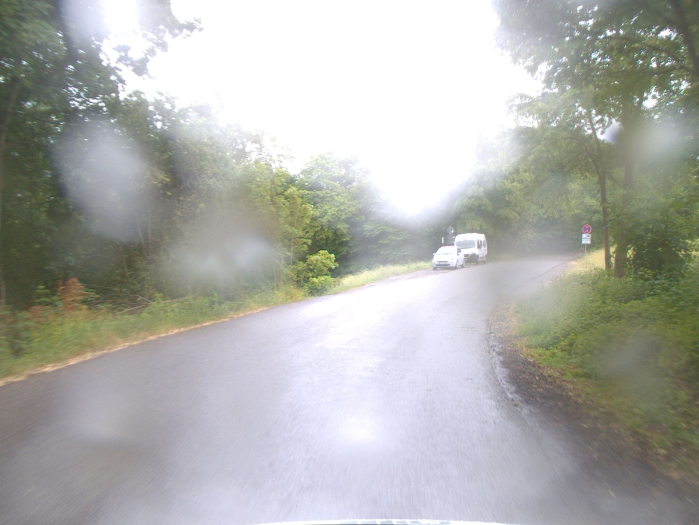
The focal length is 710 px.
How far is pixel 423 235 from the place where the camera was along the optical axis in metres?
76.5

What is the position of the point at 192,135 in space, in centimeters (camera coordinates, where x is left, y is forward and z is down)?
(572, 2584, -443)

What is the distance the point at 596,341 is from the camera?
1108 cm

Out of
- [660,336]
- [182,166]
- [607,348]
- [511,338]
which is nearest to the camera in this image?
[660,336]

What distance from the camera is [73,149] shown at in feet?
62.9

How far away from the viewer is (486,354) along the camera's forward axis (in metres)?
11.3

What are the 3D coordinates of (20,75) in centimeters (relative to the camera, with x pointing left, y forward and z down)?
(635, 1369, -345)

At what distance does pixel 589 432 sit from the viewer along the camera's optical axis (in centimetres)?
647

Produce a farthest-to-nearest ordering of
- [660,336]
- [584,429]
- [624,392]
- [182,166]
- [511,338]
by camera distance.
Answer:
[182,166], [511,338], [660,336], [624,392], [584,429]

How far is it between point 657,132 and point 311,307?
1055 centimetres

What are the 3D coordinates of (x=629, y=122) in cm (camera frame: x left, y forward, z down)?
(-804, 2011, -382)

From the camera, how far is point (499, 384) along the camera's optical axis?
888 centimetres

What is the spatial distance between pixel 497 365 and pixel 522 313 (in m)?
8.14

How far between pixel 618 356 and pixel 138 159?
18194 millimetres

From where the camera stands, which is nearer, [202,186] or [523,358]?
[523,358]

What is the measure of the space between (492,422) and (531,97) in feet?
46.7

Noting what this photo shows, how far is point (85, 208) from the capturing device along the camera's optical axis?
25.1m

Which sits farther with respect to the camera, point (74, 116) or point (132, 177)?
point (132, 177)

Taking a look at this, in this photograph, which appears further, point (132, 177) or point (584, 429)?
point (132, 177)

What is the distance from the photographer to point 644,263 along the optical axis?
1476 centimetres

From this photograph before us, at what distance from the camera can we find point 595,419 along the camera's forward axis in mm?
7301

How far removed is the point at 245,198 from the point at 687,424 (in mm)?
22350

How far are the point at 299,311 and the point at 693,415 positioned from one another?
11865mm
